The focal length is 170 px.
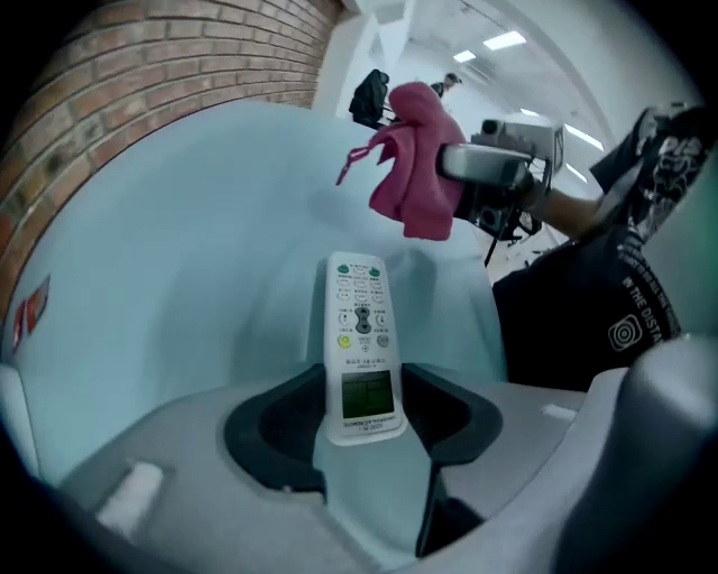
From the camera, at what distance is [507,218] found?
0.139 metres

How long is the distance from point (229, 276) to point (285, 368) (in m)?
0.085

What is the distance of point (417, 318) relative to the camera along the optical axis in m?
0.155

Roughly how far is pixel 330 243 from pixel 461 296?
166 millimetres

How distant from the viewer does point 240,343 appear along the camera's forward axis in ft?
0.322

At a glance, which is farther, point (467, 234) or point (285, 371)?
point (467, 234)

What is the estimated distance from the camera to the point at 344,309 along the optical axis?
102 mm

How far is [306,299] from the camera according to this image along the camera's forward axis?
0.423 feet

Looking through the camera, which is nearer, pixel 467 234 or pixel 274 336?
pixel 274 336

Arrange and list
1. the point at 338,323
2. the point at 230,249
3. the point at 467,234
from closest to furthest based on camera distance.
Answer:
1. the point at 338,323
2. the point at 230,249
3. the point at 467,234

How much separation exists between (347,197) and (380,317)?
0.172m

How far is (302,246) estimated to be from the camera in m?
0.151

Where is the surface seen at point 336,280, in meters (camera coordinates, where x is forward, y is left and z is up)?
(0.107, 0.017, 0.001)

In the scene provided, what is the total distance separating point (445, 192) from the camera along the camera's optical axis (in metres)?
0.108

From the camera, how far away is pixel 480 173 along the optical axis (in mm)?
93

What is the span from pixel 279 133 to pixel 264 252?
309 mm

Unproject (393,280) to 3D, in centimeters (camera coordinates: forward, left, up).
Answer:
(16.7, -3.1, 0.1)
